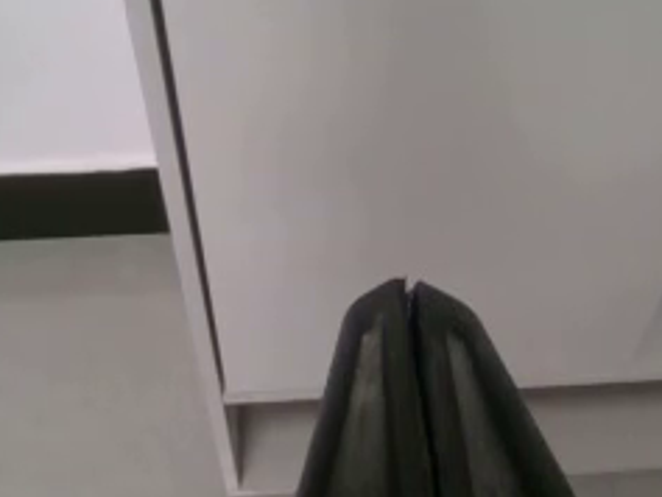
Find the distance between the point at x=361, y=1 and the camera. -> I'd estimate 302 mm.
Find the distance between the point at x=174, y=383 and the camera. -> I'd estimate 615 mm.
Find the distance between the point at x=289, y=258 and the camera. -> I'd estimate 390 mm.
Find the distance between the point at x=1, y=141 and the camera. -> I'd estimate 623 mm.
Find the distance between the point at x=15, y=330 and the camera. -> I'd estimate 636 mm.
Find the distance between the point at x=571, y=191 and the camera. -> I'd estimate 373 mm.
